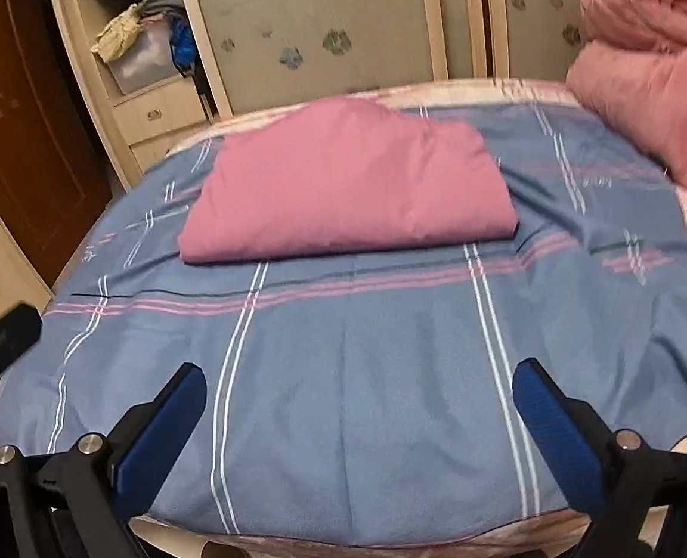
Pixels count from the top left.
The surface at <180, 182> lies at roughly 82 centimeters from the camera.
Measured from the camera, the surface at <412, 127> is 63 centimeters away.
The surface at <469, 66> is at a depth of 106 centimeters.
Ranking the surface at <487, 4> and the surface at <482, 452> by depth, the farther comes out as the surface at <487, 4>.
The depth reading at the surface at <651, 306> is 33 centimeters.
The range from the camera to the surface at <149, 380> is 42 centimeters.
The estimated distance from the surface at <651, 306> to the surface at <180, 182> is 96 centimeters.
